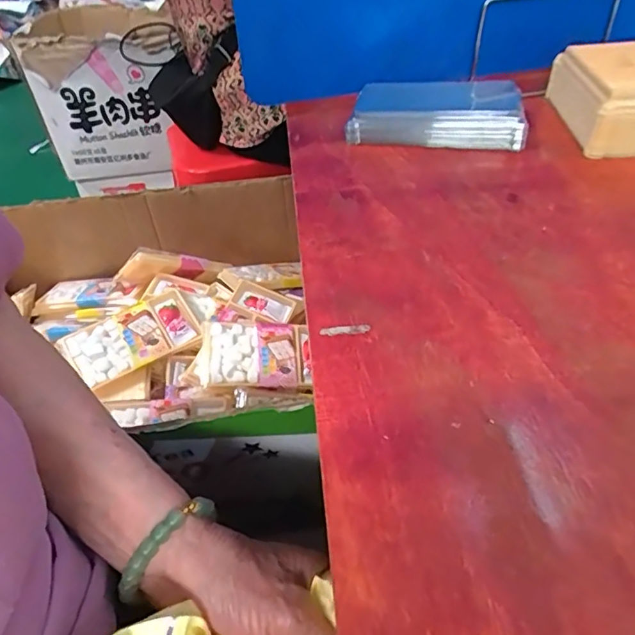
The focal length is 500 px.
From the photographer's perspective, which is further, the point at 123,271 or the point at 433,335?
the point at 123,271

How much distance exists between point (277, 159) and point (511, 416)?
76.3 cm

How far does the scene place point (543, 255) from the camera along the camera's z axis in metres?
0.29

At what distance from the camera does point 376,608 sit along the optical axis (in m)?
0.16

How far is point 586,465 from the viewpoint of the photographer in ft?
0.62

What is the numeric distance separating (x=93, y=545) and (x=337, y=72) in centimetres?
42.3

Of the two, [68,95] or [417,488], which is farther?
[68,95]

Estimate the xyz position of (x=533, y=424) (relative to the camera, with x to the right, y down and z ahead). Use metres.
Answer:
(0.088, 0.044, 0.204)

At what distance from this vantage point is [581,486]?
0.18 m

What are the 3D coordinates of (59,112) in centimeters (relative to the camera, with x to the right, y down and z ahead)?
(-58.0, -45.9, 112.6)

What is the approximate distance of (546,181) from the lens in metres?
0.35

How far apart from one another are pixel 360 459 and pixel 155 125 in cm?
116.0

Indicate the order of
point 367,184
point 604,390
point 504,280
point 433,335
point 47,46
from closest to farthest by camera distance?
point 604,390 < point 433,335 < point 504,280 < point 367,184 < point 47,46

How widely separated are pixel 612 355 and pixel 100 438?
268mm

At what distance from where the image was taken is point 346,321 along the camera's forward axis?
0.25 metres

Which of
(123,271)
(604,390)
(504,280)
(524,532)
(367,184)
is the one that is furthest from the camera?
(123,271)

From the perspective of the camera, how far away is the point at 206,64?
830 mm

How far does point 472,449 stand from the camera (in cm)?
19.7

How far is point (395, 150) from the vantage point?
40.7cm

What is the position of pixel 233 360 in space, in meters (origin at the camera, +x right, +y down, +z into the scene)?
(-0.085, 0.043, 0.507)

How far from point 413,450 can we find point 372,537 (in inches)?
1.52

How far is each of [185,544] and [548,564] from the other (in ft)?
0.59
